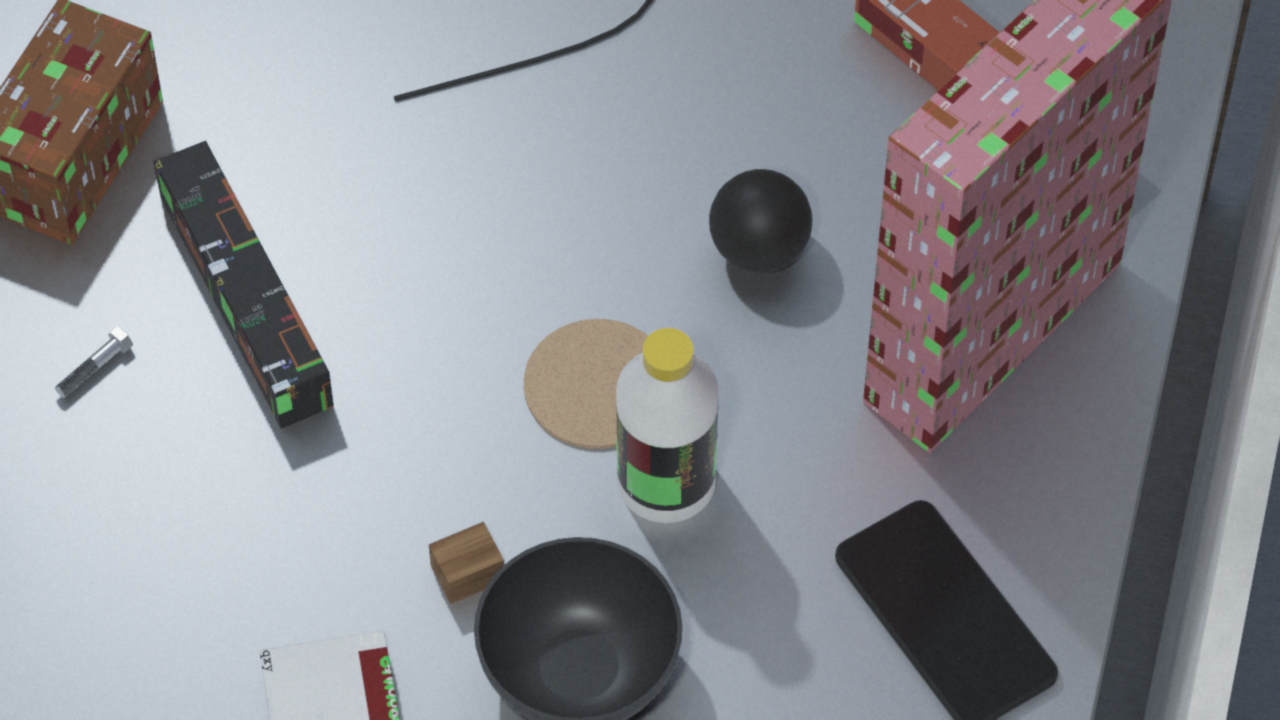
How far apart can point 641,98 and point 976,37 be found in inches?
8.88

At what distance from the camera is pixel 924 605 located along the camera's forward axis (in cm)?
239.5

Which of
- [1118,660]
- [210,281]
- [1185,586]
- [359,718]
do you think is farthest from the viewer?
[1118,660]

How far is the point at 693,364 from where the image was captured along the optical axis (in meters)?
2.34

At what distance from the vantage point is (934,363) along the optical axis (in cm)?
237.4

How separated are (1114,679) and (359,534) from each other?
1.09m

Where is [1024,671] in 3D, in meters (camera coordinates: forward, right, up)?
(2.371, 0.233, -0.189)

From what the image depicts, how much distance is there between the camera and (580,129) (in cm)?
259.0

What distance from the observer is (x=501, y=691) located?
2.31 metres

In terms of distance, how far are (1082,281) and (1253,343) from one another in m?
0.15

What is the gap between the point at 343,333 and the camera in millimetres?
2507

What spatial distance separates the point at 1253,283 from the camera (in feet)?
8.87

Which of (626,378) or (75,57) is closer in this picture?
(626,378)

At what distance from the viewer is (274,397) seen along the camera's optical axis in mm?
2441

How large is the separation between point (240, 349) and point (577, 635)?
298mm

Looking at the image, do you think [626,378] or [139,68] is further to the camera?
[139,68]

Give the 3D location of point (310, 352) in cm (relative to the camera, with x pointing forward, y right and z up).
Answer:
(244.8, -20.6, 0.5)

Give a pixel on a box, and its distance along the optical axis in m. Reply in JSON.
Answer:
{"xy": [1007, 205], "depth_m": 2.285}
